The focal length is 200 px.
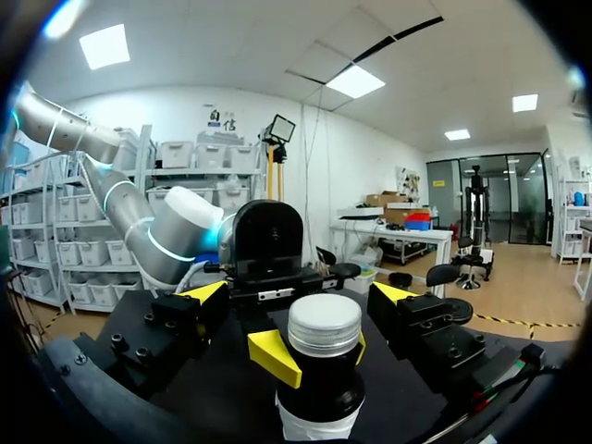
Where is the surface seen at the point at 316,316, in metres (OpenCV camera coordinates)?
(0.008, 0.048, 0.086)

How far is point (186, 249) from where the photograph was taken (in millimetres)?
264

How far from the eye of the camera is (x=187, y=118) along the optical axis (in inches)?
70.63

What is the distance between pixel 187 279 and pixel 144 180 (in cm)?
155.7

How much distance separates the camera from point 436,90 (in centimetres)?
172.8

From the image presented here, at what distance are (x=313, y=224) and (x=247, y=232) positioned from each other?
2.556 metres

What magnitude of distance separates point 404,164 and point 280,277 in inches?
185.69

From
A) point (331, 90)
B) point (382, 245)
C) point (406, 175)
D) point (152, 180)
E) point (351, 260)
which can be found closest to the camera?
point (152, 180)

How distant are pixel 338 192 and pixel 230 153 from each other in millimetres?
1767

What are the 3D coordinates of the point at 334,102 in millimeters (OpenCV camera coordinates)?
(508, -1736, 2519)

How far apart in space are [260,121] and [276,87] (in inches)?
20.36

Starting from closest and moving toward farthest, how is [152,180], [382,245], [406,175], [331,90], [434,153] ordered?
[152,180] → [331,90] → [382,245] → [406,175] → [434,153]

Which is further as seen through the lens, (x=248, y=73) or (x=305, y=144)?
(x=305, y=144)

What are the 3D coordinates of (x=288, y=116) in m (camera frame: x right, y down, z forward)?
(-0.171, -1.420, 2.447)

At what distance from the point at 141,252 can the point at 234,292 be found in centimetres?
22.2

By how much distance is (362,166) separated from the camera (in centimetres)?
318.7

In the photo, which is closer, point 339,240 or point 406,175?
point 339,240

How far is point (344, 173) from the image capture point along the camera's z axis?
2.987 m

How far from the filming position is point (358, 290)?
206.2 cm

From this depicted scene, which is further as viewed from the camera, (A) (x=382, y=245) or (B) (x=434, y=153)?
(B) (x=434, y=153)

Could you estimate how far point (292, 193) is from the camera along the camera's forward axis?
8.311ft

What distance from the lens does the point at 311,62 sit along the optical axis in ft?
5.316

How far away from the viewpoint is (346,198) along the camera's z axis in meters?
3.017
